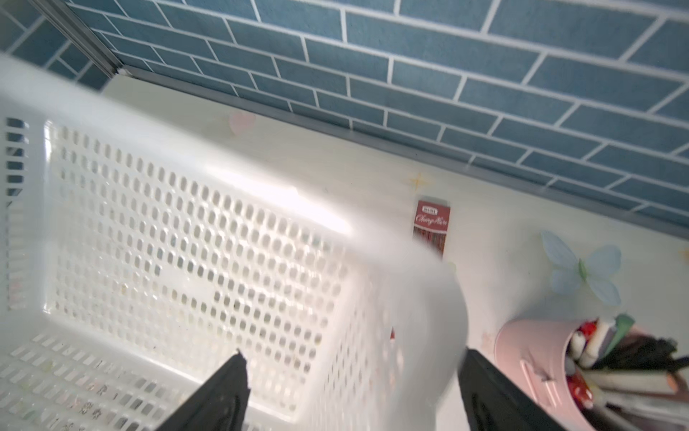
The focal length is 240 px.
1. How far should the hand move laterally to line up with the white basket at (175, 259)? Measure in m.
0.158 left
2. What's the forward offset of the white basket from the fingertips along the tool axis? Measure in m. Just the number.
0.119
